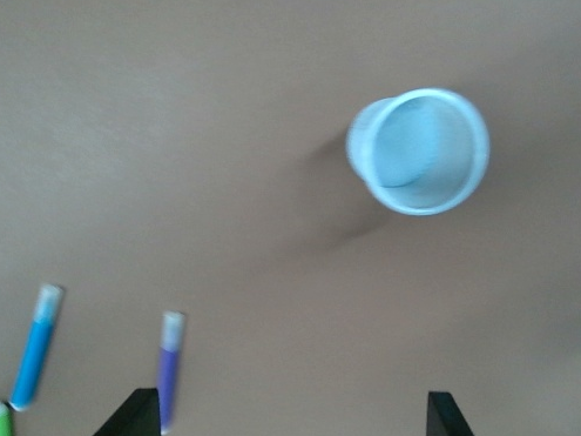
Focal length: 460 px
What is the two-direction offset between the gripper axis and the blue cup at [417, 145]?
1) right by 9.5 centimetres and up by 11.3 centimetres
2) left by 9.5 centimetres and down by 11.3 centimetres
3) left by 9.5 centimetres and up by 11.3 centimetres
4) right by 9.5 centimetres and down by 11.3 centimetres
1
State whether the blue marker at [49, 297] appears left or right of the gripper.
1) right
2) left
2
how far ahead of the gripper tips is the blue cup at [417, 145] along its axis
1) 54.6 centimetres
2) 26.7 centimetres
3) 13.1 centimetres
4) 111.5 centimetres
2
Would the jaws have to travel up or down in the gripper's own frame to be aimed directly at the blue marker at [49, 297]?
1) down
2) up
1
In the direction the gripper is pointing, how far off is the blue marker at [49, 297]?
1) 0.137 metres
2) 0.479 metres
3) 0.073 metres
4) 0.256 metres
4
